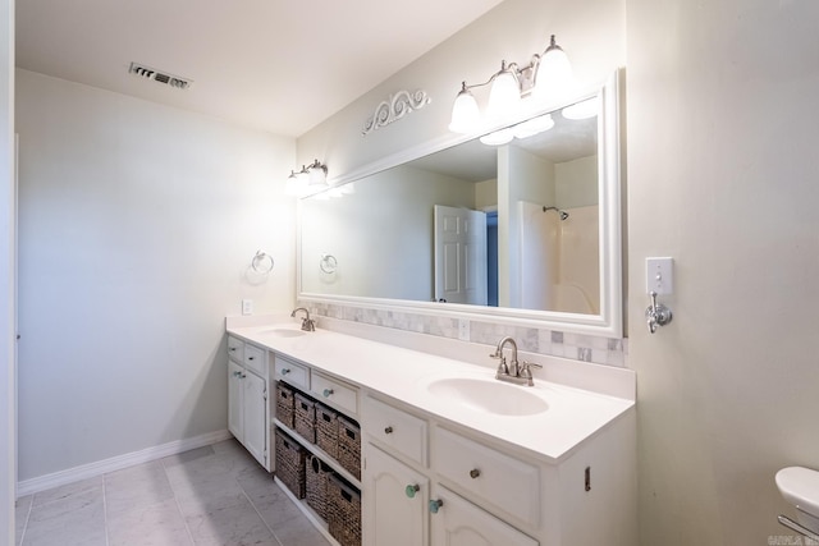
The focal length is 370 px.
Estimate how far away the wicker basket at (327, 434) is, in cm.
168.4
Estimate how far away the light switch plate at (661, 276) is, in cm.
115.0
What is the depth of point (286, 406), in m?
2.012
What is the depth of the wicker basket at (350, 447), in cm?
154.2
